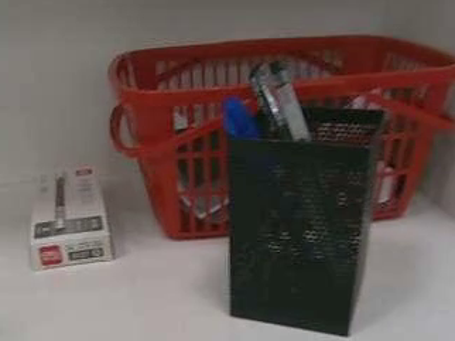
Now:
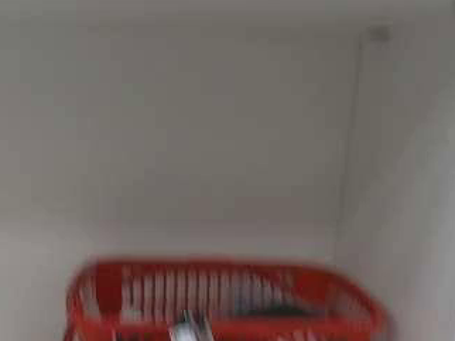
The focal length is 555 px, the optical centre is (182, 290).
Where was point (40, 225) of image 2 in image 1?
[58, 23]
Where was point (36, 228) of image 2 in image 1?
[54, 27]
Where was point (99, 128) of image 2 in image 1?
out of view
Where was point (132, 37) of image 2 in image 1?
out of view
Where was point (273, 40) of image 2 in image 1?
out of view
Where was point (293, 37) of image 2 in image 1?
out of view
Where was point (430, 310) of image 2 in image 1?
out of view
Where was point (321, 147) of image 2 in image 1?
out of view
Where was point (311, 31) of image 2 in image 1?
out of view
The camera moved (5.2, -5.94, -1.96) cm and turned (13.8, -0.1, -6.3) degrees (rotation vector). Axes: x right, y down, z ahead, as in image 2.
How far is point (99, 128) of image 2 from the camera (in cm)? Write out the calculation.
Same point in image 1: out of view, so can't triangulate
Depth ≈ 51.7 cm
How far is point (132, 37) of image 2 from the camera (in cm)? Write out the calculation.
Same point in image 1: out of view, so can't triangulate
Depth ≈ 49.4 cm
